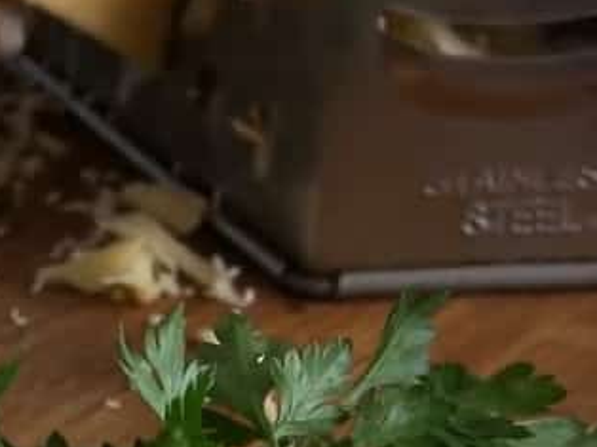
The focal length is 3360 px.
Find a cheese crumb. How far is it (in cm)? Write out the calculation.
Location: (113, 272)
Edges: (38, 272), (172, 274)
Apparent size = √((172 − 38)² + (274 − 272)²) = 134 px
Actual size ≈ 2.6 cm
Depth = focal length × actual size ÷ apparent size = 3360 × 2.6 ÷ 134 = 65.2 cm
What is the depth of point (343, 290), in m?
0.654
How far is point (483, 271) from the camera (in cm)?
65.4
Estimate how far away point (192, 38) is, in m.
0.677
